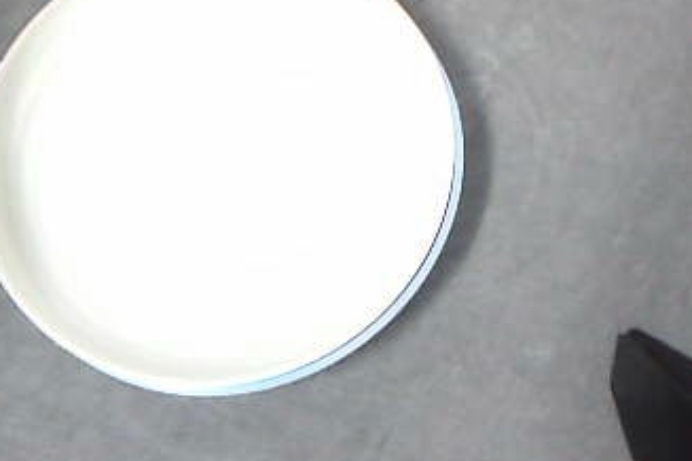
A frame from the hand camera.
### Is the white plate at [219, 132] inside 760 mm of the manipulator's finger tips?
Yes.

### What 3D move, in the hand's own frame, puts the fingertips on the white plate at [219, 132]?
Left by 20 mm, down by 82 mm, forward by 296 mm.

